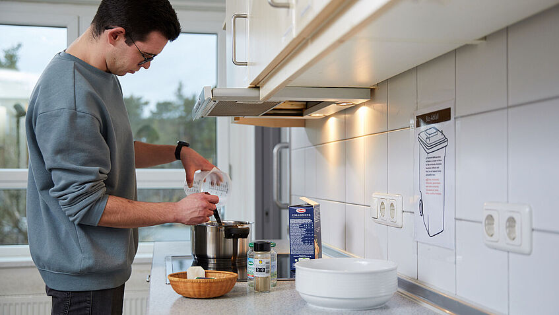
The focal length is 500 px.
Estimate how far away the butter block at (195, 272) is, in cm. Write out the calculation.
Opposite edges: (186, 272), (205, 272)
Real size ≈ 5.0 cm
Size in the image = 205 − 186 = 19 px
Distance from the camera = focal length × real size ÷ size in the image = 500 × 5.0 ÷ 19 = 131.6 cm
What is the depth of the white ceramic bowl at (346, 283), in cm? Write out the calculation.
Opposite edges: (294, 283), (397, 283)
Real size ≈ 22.3 cm
Size in the image = 397 − 294 = 103 px
Distance from the camera = focal length × real size ÷ size in the image = 500 × 22.3 ÷ 103 = 108.3 cm
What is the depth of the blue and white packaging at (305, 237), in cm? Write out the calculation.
Opposite edges: (291, 205), (293, 278)
Real size ≈ 22.5 cm
Size in the image = √((293 − 291)² + (278 − 205)²) = 73 px
Distance from the camera = focal length × real size ÷ size in the image = 500 × 22.5 ÷ 73 = 154.1 cm
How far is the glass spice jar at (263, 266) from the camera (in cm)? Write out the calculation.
Opposite edges: (262, 240), (261, 292)
Real size ≈ 13.5 cm
Size in the image = √((262 − 261)² + (292 − 240)²) = 52 px
Distance from the camera = focal length × real size ÷ size in the image = 500 × 13.5 ÷ 52 = 129.8 cm
